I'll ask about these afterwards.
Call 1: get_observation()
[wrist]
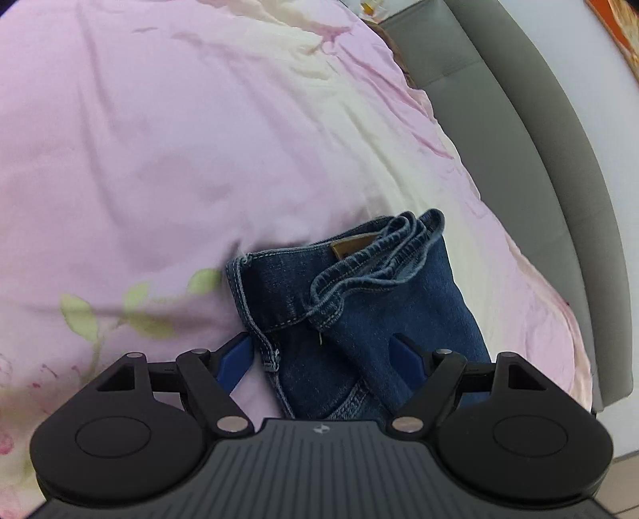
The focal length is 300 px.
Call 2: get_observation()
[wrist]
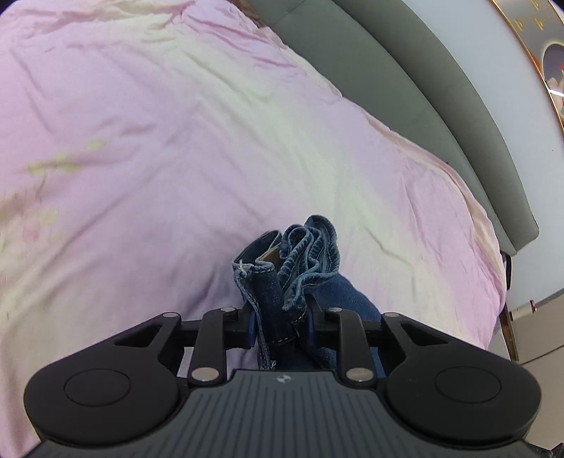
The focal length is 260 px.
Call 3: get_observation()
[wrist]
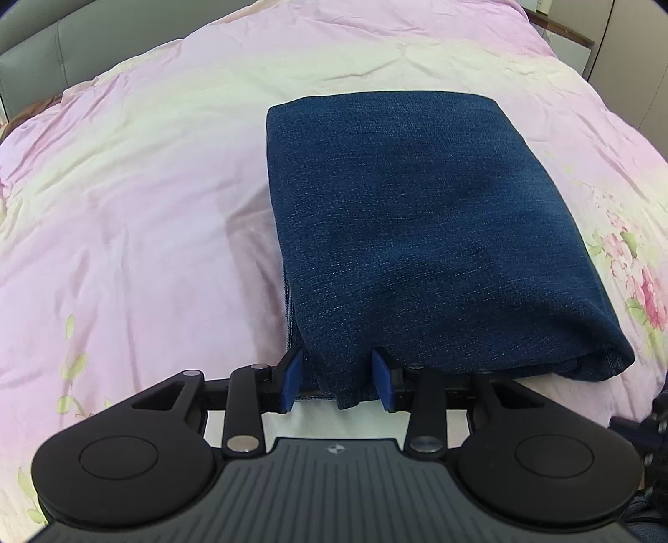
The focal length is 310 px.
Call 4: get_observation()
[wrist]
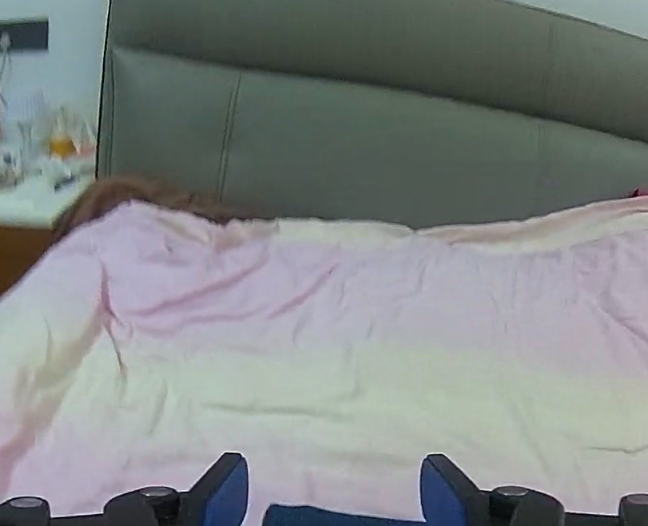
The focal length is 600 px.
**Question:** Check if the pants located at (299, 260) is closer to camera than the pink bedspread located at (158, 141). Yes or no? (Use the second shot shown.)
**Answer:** yes

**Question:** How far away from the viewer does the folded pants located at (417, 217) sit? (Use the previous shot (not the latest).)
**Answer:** That's 0.187 metres.

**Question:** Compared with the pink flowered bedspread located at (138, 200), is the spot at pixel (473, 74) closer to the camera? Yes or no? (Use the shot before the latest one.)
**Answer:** no

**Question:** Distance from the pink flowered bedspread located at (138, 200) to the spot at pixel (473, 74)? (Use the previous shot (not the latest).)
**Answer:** 0.564 metres or so.

